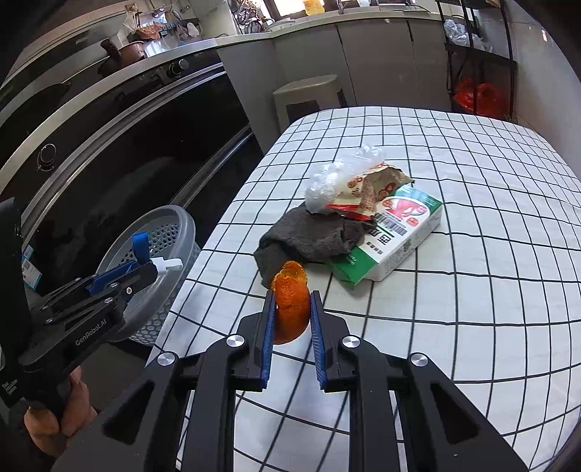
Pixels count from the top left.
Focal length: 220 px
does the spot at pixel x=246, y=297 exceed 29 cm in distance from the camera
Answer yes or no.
No
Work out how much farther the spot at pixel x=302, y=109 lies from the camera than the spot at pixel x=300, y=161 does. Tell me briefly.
Close to 46.7 cm.
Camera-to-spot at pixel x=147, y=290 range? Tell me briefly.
It's about 23.2 cm away.
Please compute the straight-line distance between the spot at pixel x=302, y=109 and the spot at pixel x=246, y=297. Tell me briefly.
88.5 cm or so.
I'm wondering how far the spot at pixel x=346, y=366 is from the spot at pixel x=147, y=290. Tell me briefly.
Close to 25.7 cm.
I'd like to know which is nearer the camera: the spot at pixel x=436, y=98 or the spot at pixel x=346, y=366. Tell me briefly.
Going with the spot at pixel x=346, y=366.
